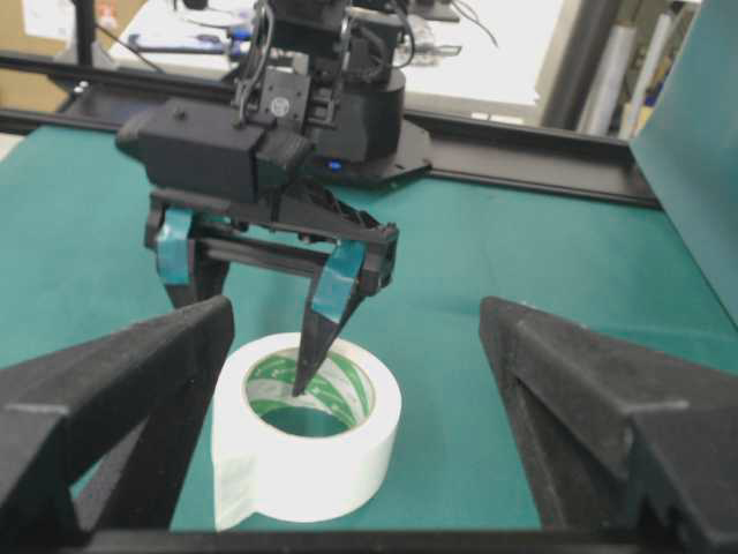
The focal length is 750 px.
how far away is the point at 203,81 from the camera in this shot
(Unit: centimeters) Approximately 90.3 centimeters.
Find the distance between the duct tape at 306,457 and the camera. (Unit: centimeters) The camera is 38.2 centimeters from the duct tape at 306,457.
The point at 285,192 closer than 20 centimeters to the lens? No.
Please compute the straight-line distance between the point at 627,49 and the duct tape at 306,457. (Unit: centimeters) Around 234.6 centimeters, point to point.
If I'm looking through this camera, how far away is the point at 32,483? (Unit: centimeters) Close to 7.9 centimeters.
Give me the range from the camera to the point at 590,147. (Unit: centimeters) It's roughly 93.2 centimeters from the lens.
